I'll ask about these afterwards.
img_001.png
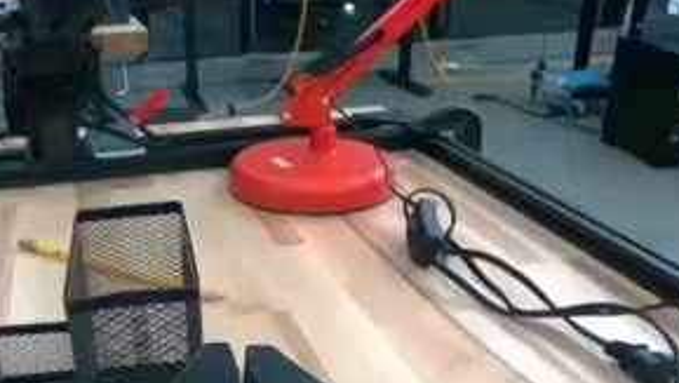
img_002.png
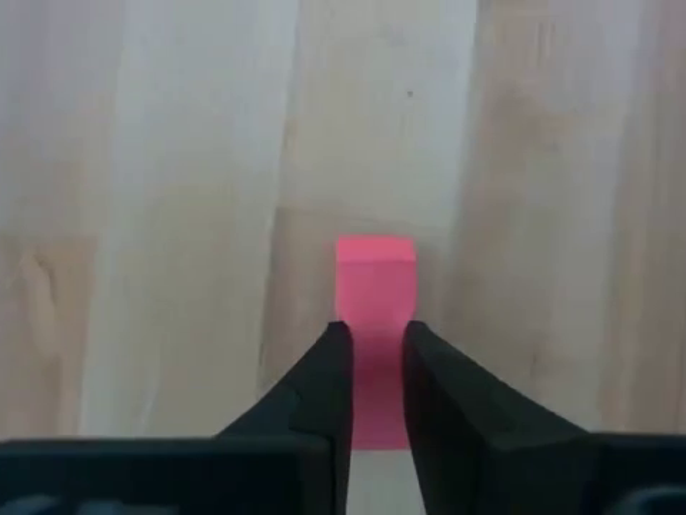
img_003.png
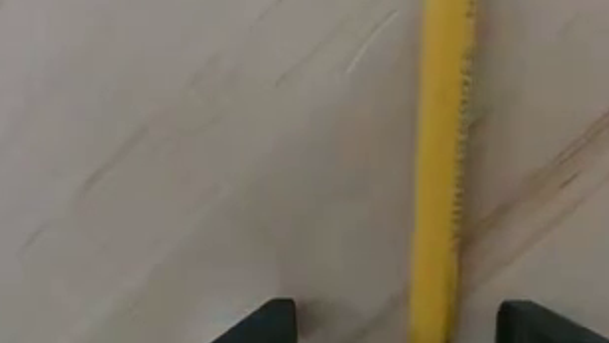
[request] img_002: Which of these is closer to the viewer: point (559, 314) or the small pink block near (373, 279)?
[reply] The small pink block near (373, 279), I think.
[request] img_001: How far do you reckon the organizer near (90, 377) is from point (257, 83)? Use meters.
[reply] That's roughly 4.31 metres.
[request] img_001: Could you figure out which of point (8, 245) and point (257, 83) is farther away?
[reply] Point (257, 83) is the more distant one.
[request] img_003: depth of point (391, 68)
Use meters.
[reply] 0.09 metres, roughly.
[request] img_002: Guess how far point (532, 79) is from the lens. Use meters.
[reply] Depth: 0.13 metres.
